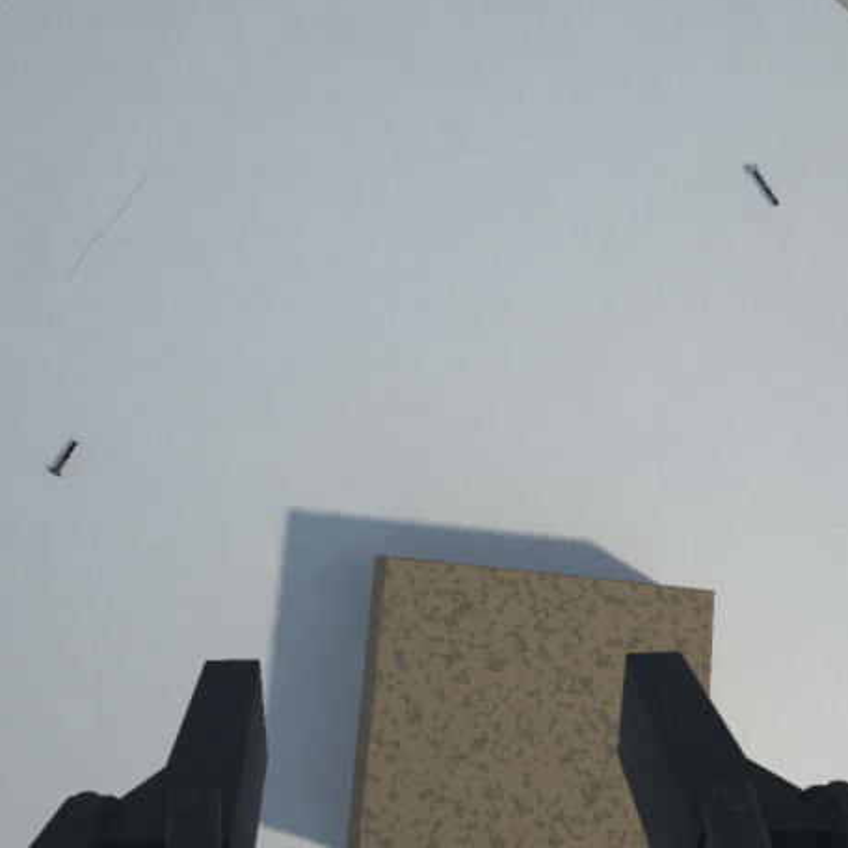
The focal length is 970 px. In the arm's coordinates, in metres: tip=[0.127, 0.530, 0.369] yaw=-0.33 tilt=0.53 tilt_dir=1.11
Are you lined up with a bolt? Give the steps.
Bolt: pixel (64, 460)
Where the gripper would land: (358, 606)
Gap right in the image: about -0.135 m
Gap up in the image: about 0.069 m
Image right, in the arm's axes = (cos(yaw), sin(yaw)) = (cos(-0.33), sin(-0.33)) = (0.946, -0.324)
Image up, in the arm's axes = (-sin(yaw), cos(yaw)) = (0.324, 0.946)
Move = gap right * image right + gap up * image up = -0.135 * (0.946, -0.324) + 0.069 * (0.324, 0.946) = (-0.105, 0.109) m
Goal = tip + move = (0.127, 0.530) + (-0.105, 0.109) = (0.022, 0.639) m
Distance to move = sqrt((-0.105)^2 + 0.109^2) = 0.151 m
Lined up (within 0.02 m)? 0.151 >= 0.02, so no
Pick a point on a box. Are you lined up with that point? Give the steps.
Box: pixel (506, 703)
Where the gripper would land: (358, 606)
Gap right in the image: about 0.055 m
Gap up in the image: about -0.035 m
Image right, in the arm's axes = (cos(yaw), sin(yaw)) = (cos(-0.33), sin(-0.33)) = (0.946, -0.324)
Image up, in the arm's axes = (-sin(yaw), cos(yaw)) = (0.324, 0.946)
Move = gap right * image right + gap up * image up = 0.055 * (0.946, -0.324) + (-0.035) * (0.324, 0.946) = (0.041, -0.051) m
Goal = tip + move = (0.127, 0.530) + (0.041, -0.051) = (0.168, 0.479) m
Distance to move = sqrt(0.041^2 + (-0.051)^2) = 0.065 m
Lined up (within 0.02 m)? 0.065 >= 0.02, so no
